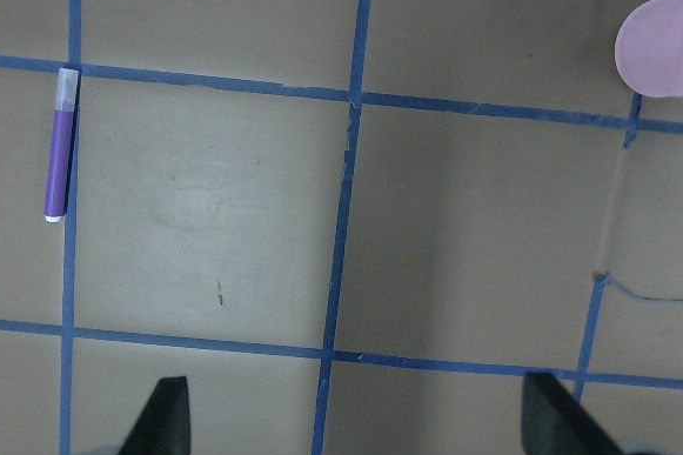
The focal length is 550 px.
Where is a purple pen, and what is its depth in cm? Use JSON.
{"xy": [54, 208], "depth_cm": 47.4}
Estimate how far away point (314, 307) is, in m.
0.504
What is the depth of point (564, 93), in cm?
46.9
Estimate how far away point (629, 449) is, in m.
0.530
